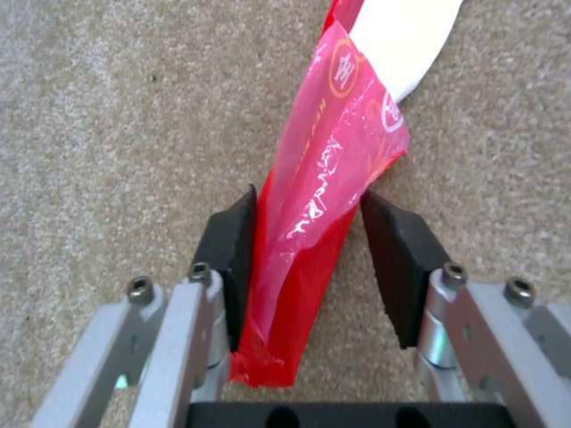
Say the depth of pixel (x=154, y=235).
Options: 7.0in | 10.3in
7.0in
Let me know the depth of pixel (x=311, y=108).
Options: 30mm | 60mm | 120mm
120mm
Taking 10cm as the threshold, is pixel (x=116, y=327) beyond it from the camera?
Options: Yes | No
No
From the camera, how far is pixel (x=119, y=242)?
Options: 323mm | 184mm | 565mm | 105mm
184mm
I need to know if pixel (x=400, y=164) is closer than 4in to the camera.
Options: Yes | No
No
